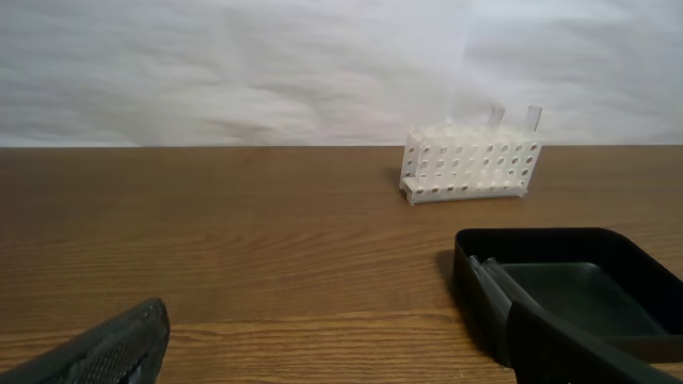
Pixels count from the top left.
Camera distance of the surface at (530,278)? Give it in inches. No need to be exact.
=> 14 inches
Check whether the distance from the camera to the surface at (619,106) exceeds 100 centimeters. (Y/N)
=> N
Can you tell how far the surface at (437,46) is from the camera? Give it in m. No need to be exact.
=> 0.57 meters
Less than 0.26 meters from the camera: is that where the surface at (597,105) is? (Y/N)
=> N
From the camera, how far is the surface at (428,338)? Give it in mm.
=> 290 millimeters
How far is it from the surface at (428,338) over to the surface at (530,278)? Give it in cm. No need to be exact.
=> 14 centimeters
